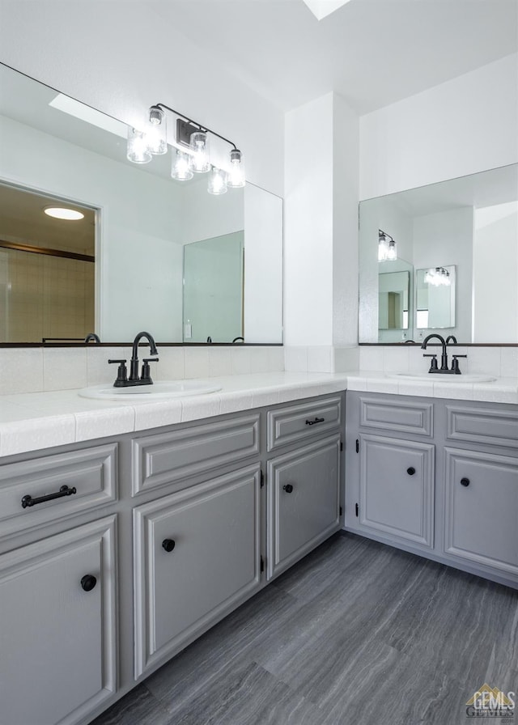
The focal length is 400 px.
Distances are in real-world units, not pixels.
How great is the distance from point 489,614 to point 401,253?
1877mm

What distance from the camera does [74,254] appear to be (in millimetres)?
1516

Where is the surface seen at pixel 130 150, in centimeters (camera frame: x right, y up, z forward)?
(-54, 90, 168)

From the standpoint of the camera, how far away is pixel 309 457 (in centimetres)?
179

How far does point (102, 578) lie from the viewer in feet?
3.37

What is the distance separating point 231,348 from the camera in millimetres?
2197

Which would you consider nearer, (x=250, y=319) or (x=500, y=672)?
(x=500, y=672)

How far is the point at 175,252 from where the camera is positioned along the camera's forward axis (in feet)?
6.18

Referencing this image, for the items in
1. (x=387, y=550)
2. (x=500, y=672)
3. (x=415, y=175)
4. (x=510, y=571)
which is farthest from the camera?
(x=415, y=175)

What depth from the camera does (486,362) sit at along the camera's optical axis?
6.98 ft

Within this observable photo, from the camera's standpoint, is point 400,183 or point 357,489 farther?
point 400,183

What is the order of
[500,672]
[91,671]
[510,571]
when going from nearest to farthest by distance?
[91,671]
[500,672]
[510,571]

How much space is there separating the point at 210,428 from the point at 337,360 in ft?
4.09

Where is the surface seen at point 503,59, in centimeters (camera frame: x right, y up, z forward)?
(126, 157, 205)

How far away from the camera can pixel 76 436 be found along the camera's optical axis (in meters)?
0.95

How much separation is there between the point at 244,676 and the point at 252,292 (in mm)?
1785

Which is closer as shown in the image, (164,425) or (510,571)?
(164,425)

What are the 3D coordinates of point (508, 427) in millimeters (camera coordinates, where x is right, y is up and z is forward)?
(1000, -261, 1589)

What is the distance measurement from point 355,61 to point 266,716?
2778 millimetres

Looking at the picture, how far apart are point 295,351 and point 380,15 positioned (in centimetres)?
168

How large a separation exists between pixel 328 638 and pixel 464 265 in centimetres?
193

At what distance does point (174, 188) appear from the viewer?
1.88 metres

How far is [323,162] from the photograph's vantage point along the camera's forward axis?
2350mm
